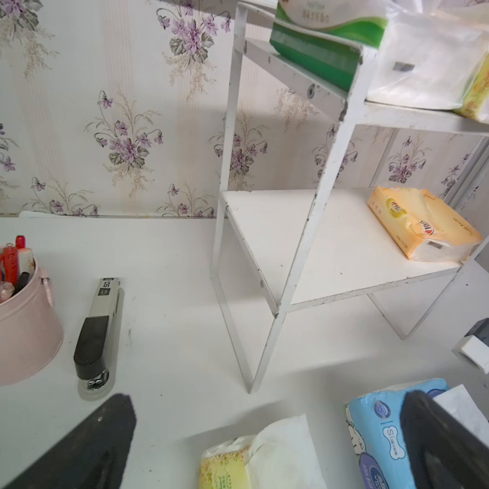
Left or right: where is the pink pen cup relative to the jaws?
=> Left
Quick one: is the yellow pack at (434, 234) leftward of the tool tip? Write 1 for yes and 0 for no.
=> 0
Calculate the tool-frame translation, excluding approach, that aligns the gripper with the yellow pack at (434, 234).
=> Right by 21.1 centimetres, down by 6.2 centimetres
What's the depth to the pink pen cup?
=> 27.9 centimetres
